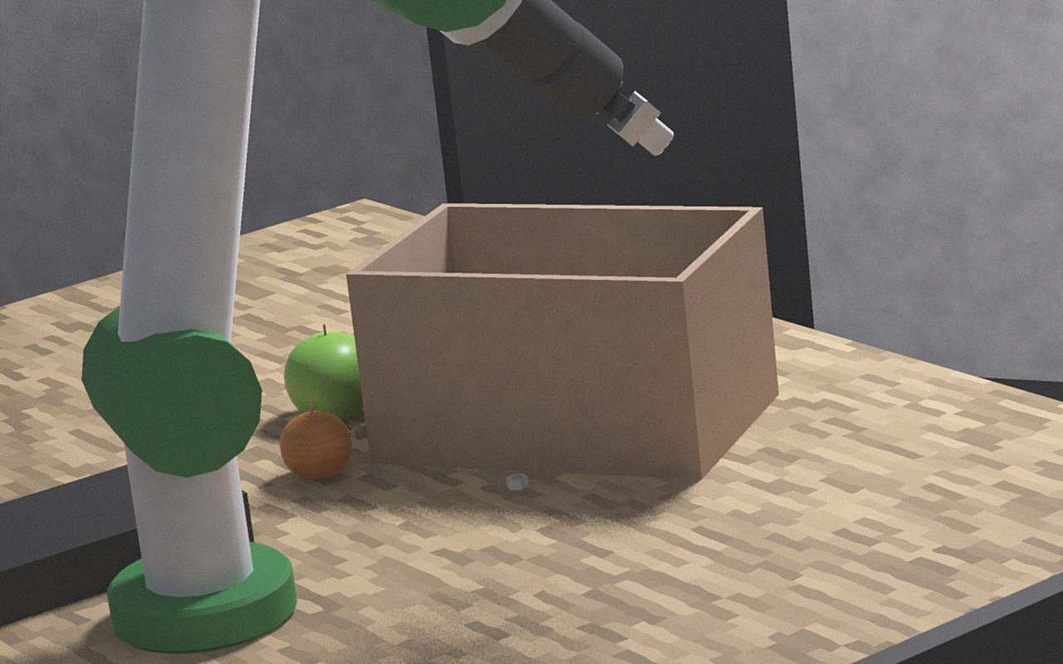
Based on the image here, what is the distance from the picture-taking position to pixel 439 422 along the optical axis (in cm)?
267.9

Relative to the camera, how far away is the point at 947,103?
16.243 feet

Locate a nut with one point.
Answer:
(517, 481)

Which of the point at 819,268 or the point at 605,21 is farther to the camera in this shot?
the point at 819,268

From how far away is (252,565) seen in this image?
2.423 m

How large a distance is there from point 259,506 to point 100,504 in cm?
14.7

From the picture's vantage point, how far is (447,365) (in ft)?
8.722

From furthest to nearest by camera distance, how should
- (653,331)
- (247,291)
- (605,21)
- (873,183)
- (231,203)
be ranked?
1. (873,183)
2. (605,21)
3. (247,291)
4. (653,331)
5. (231,203)

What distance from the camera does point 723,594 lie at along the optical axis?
237.4 cm

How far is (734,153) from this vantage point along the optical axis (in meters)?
4.062

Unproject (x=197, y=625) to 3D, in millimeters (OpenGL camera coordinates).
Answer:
(-247, -217, -2365)

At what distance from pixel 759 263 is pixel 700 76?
131.3 cm

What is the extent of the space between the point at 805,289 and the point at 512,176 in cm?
51.5

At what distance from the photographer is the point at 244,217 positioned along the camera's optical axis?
5604 mm

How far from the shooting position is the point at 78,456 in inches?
110.84

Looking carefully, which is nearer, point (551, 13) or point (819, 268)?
point (551, 13)

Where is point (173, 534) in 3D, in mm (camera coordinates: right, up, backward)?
(-266, -150, -2375)

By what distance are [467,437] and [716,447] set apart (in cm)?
21.0
